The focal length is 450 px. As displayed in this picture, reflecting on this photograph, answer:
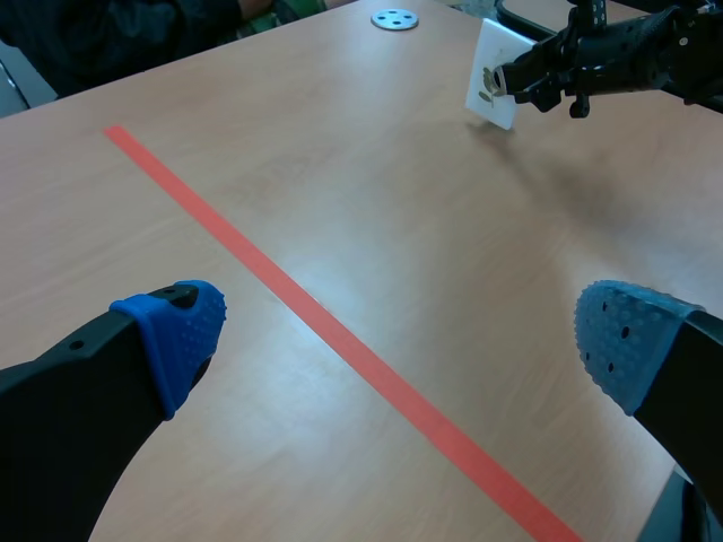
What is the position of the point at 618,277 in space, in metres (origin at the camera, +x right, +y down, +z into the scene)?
(0.218, -0.003, 0.379)

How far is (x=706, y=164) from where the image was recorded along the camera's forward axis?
0.485 m

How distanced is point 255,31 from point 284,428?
0.760 m

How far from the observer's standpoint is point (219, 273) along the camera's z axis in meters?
0.364

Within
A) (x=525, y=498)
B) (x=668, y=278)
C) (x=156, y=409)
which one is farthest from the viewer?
(x=668, y=278)

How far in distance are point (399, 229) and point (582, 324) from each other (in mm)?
300

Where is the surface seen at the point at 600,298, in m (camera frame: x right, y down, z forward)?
(0.054, 0.004, 0.102)

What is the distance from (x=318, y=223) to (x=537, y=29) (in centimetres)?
55.1

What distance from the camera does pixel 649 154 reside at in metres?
0.493

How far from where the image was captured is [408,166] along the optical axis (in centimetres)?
45.9

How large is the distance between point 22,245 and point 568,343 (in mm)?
454

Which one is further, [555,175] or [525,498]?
[555,175]

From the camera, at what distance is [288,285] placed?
359mm

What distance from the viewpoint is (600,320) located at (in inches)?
4.03

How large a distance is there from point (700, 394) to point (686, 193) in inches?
18.64

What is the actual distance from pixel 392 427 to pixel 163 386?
0.224 meters

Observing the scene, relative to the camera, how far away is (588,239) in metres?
0.406

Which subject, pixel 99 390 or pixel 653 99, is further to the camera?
pixel 653 99

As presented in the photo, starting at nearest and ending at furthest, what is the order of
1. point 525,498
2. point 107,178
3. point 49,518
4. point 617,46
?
1. point 49,518
2. point 525,498
3. point 617,46
4. point 107,178

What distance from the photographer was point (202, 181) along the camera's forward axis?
0.432 meters

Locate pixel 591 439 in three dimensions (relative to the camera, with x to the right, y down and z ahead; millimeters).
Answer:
(150, 105, 291)

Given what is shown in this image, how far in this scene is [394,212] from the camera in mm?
416

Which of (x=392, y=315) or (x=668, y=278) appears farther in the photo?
(x=668, y=278)
